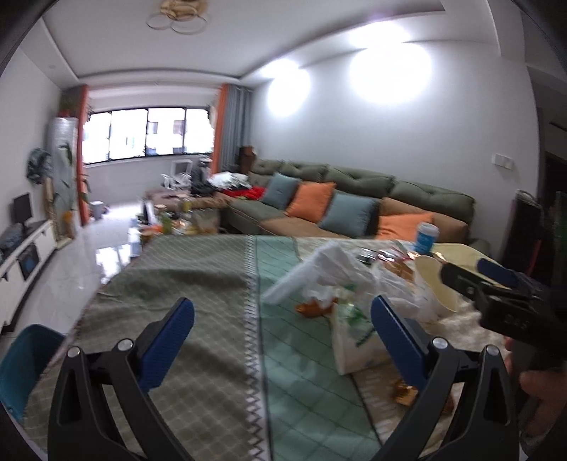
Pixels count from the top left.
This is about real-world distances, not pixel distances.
The segment joining the spot at [330, 218] and the spot at [262, 187] has a length of 1.27 meters.
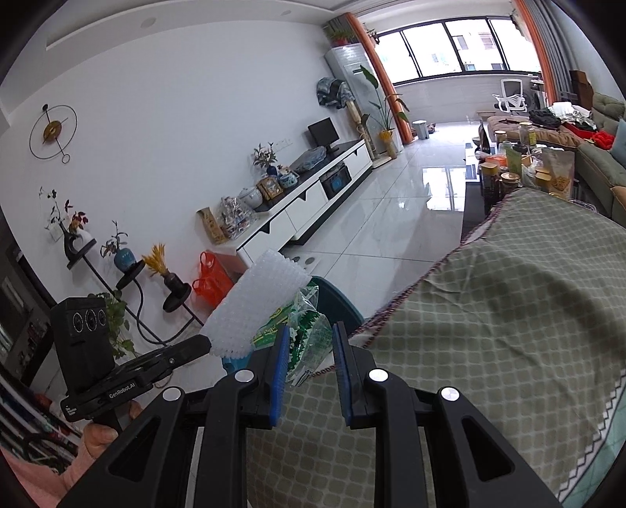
The segment joining the spot at [301, 133] and the spot at [403, 79] has a length of 2.90 meters.
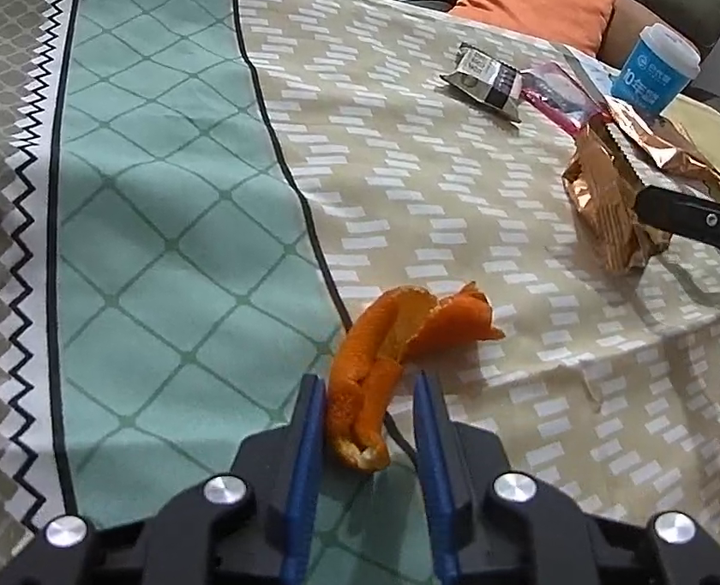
The segment joining the spot at [243, 46] and the spot at [702, 422] has a length of 0.26 meters.
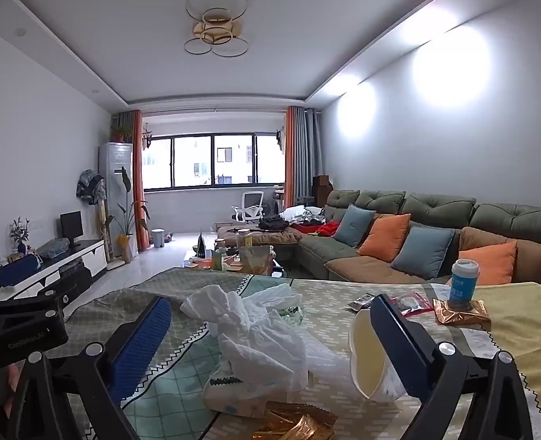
The segment joining the spot at [130, 246] and the spot at [361, 241] has a length of 2.89 meters.
